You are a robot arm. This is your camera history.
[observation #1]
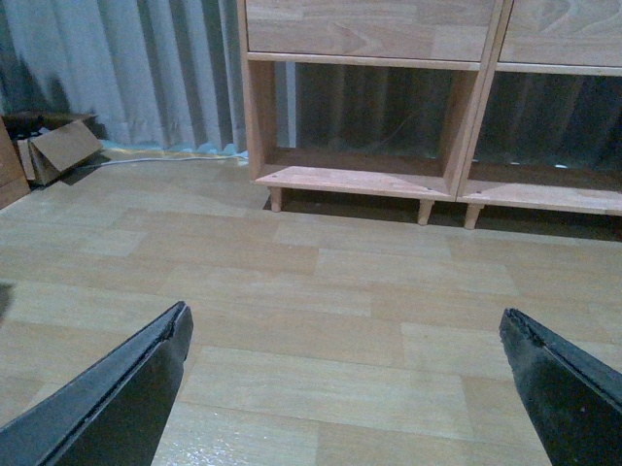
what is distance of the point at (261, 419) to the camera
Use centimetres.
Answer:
Estimated at 65.4 cm.
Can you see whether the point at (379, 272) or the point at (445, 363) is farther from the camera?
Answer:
Looks like the point at (379, 272).
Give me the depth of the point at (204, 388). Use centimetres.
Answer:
Approximately 70.0 cm.
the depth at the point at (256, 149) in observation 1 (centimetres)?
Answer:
I'd estimate 116.2 cm.
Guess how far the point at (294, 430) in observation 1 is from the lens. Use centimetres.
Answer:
It's roughly 63.8 cm from the lens.
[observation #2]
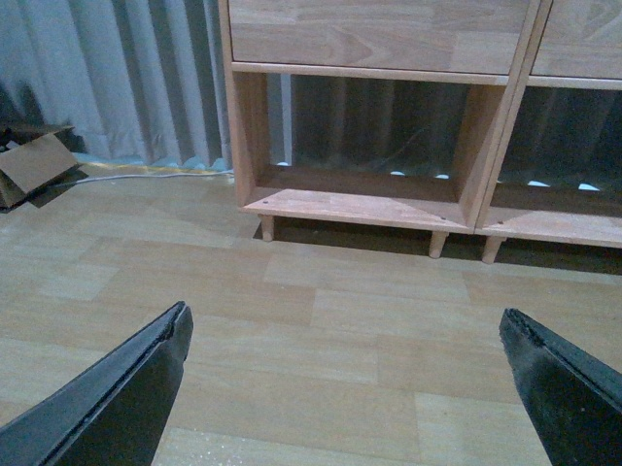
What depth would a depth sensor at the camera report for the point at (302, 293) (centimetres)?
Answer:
Its depth is about 91.1 cm.
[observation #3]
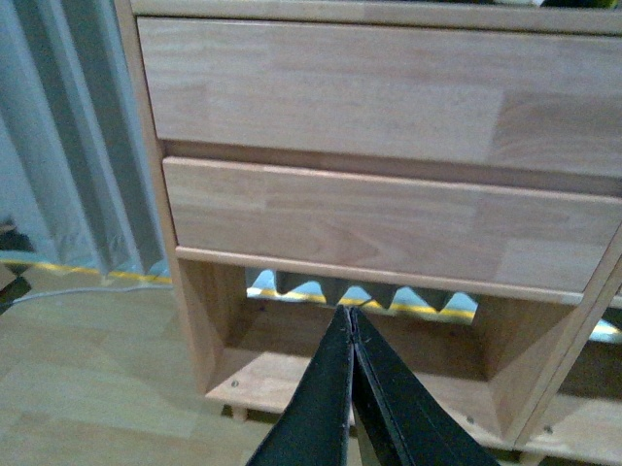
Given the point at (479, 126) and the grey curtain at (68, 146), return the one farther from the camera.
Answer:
Looks like the grey curtain at (68, 146).
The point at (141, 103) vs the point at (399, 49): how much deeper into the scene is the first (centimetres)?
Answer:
I'd say 7.2 cm.
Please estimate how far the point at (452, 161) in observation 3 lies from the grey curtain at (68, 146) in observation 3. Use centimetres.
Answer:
approx 94.4 cm
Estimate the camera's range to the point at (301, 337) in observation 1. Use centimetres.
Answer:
I'd say 81.0 cm.
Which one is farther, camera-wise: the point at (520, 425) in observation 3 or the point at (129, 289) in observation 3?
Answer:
I think the point at (129, 289) in observation 3.
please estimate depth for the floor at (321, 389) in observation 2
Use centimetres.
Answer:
The floor at (321, 389) in observation 2 sits about 70.9 cm away.
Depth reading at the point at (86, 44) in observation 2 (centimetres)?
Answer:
108.8 cm, roughly.
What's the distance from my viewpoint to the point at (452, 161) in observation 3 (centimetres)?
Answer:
Roughly 42.0 cm.
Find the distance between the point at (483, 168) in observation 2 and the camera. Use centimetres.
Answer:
87.1 cm, roughly.
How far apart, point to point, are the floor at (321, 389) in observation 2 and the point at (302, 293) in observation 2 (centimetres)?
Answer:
Straight line: 25.3 cm.
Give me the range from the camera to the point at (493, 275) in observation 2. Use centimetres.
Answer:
97.9 cm, roughly.
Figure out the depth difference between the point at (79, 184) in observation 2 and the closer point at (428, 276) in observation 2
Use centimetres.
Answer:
Roughly 38.6 cm farther from the camera.
